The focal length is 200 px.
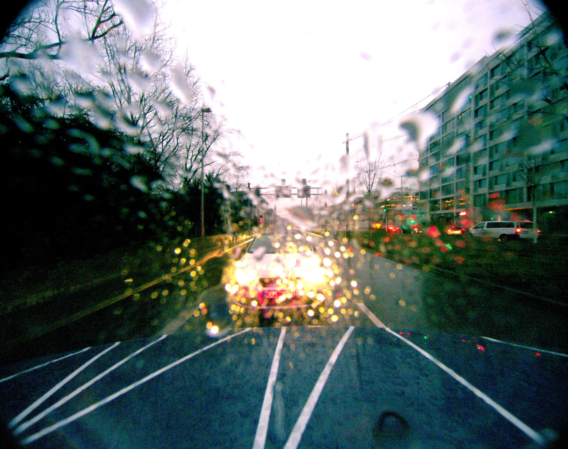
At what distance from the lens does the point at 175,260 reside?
834cm

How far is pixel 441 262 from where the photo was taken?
7321 millimetres

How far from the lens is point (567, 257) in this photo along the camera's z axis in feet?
26.7

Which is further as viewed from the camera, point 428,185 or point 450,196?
point 428,185

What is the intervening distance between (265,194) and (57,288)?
25.3 m

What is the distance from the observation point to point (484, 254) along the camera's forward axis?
9154mm

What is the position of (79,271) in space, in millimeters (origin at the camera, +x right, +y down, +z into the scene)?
(-4595, 993, 4465)

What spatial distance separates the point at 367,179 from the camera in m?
14.4

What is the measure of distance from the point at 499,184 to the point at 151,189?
2043 inches

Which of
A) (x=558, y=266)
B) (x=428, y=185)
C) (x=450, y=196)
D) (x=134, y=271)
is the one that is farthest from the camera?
(x=428, y=185)

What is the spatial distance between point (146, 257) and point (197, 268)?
1.97 meters

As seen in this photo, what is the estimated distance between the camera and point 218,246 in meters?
13.7

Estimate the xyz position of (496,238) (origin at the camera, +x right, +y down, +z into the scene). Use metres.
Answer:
(19.02, 1.05, 17.97)

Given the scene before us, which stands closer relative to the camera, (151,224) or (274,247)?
(274,247)

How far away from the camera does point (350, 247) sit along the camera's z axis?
1356 centimetres

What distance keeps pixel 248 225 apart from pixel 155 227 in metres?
24.1

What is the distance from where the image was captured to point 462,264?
709cm

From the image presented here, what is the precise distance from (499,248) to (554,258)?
11.7ft

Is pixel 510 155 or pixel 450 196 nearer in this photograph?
pixel 510 155

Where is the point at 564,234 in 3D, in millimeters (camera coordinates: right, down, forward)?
(40076, 1086, 28595)

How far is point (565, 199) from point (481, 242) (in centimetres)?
2605

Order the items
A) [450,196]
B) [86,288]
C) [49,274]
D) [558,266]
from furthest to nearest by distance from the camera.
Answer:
[450,196] → [558,266] → [86,288] → [49,274]

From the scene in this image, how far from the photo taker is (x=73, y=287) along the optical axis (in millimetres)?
4340
